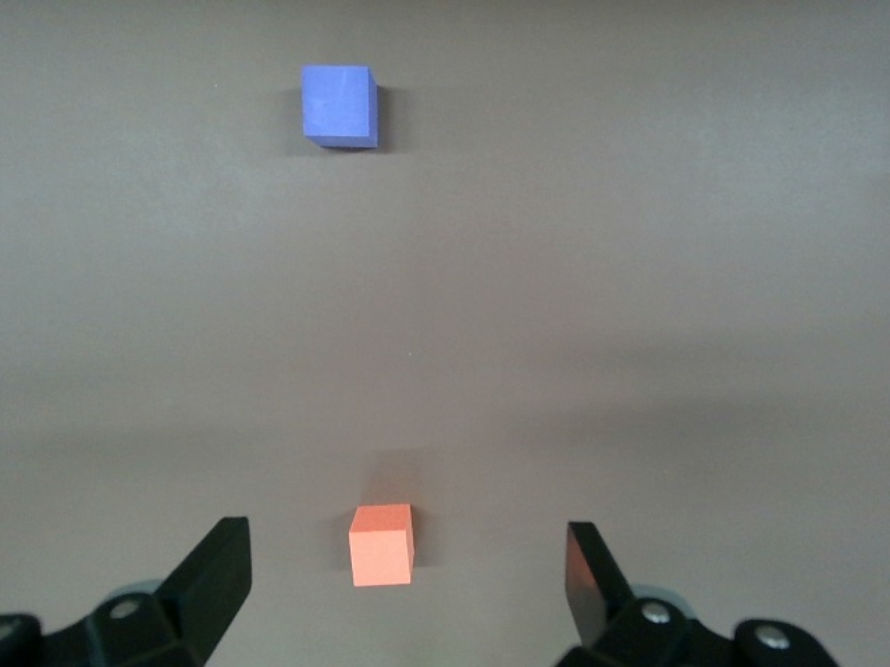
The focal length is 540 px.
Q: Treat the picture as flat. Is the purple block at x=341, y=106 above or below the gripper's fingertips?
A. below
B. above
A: B
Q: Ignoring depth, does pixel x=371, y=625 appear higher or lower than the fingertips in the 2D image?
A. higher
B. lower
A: B
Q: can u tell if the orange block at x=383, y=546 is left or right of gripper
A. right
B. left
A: B
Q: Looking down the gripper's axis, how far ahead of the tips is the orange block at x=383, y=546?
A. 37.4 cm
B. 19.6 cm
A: A
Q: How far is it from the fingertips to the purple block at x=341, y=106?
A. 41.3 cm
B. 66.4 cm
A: A
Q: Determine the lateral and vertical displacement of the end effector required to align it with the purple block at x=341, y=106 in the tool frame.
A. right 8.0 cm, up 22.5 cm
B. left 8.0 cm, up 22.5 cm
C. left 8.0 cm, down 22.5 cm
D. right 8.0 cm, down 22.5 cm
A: B
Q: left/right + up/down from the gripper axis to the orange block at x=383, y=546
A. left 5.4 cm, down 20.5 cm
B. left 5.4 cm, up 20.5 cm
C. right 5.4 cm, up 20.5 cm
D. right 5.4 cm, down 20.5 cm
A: A
